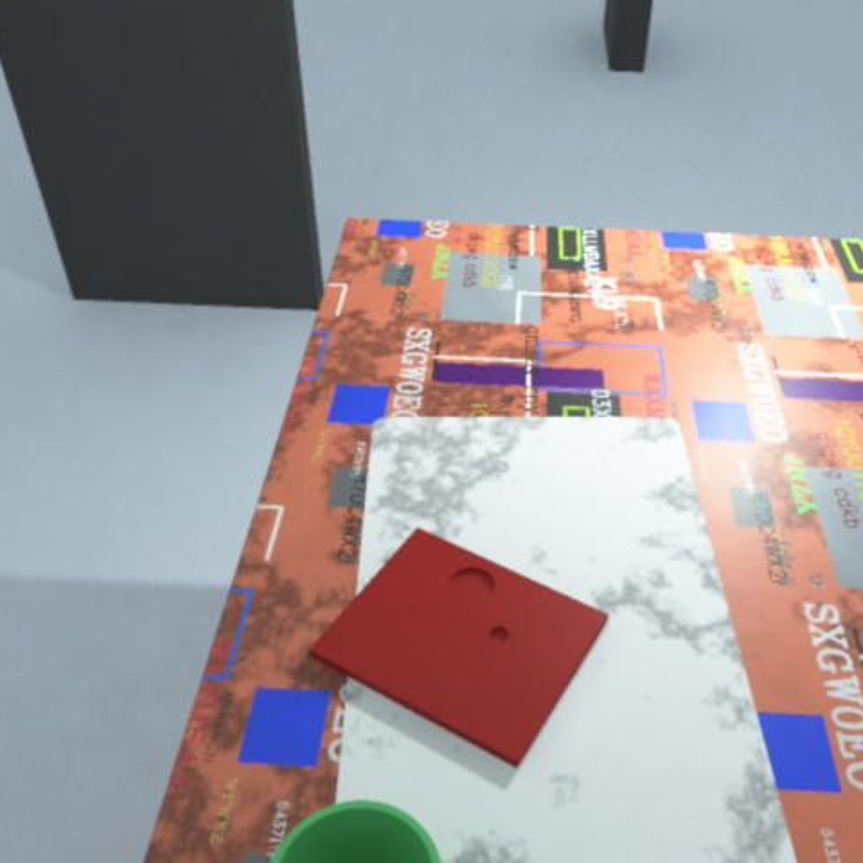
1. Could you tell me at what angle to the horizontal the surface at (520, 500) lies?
~0 degrees
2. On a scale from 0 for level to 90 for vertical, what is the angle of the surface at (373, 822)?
~89 degrees
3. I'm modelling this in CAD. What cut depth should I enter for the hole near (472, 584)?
~0.4 centimeters
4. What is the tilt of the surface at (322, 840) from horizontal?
~88 degrees
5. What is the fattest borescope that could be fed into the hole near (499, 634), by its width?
~1.4 centimeters
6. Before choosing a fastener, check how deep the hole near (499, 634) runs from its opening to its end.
~0.4 centimeters
